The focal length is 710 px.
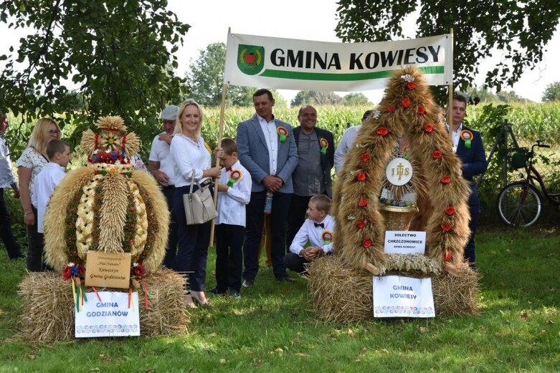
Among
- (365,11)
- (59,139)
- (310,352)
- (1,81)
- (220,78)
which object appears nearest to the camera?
(310,352)

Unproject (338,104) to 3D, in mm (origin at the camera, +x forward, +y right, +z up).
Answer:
(25688, 2119, 2972)

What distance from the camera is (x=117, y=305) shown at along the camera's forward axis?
18.5ft

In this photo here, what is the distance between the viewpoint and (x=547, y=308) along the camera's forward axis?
6633mm

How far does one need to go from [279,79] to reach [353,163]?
4.68 ft

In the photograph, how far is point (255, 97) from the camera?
792cm

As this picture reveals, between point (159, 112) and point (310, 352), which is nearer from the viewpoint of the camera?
point (310, 352)

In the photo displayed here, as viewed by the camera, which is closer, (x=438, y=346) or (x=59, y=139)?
(x=438, y=346)

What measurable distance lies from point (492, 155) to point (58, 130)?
24.6ft

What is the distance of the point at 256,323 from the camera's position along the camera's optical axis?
619 centimetres

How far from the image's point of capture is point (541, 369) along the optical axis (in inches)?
189

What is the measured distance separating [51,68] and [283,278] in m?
4.29

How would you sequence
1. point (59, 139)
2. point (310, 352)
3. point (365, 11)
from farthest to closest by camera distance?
point (365, 11) > point (59, 139) > point (310, 352)

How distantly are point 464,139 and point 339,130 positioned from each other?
12.7 meters

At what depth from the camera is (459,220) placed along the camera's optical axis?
6.37 metres

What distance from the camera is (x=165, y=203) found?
6031mm

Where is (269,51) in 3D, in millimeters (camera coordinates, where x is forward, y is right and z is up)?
(7242, -109, 1377)

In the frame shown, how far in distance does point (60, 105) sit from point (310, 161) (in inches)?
146

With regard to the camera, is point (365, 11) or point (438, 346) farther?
point (365, 11)

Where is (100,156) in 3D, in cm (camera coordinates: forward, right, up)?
(584, -148, 25)

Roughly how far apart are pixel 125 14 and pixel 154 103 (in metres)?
1.30

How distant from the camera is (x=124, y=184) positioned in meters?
5.75

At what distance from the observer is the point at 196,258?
686 centimetres
